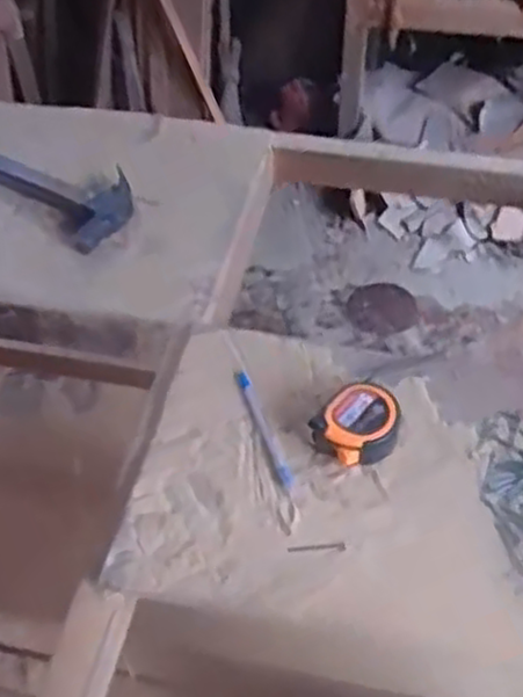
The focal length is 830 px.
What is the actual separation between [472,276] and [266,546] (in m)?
1.481

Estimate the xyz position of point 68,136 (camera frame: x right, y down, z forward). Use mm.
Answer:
(-248, -270, 1098)

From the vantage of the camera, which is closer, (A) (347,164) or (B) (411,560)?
(B) (411,560)

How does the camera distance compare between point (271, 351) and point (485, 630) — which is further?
point (271, 351)

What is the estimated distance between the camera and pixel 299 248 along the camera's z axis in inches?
81.43

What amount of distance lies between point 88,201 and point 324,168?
30.1cm

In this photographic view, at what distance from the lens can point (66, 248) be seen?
0.980 metres

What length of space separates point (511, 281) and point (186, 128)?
1169mm

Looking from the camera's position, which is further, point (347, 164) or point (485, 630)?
point (347, 164)

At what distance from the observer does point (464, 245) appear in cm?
210.0

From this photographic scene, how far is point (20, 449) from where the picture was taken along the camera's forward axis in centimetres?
184.8

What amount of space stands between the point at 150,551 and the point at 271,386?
21.4 cm

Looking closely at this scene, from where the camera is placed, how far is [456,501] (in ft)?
2.369

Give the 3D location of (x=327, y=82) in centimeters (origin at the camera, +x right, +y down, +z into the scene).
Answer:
(19.0, -75.8, 247.3)

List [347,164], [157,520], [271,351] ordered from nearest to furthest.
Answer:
1. [157,520]
2. [271,351]
3. [347,164]

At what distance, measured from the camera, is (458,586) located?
668 mm

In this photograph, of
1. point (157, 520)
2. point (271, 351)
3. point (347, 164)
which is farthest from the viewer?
point (347, 164)

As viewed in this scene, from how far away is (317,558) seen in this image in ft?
2.294

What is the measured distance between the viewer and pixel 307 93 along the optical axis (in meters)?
2.495

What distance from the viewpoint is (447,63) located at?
2242 millimetres

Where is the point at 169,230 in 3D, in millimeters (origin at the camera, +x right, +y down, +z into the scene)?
(-106, -134, 971)

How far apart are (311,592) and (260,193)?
51.8cm

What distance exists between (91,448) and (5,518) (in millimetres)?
256
